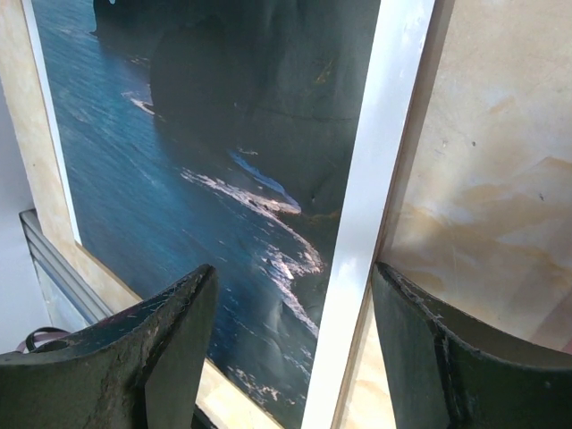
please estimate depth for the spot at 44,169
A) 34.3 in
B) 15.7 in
B
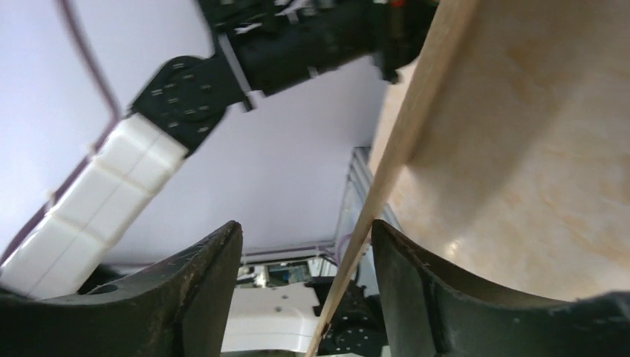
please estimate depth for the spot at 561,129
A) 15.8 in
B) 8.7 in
B
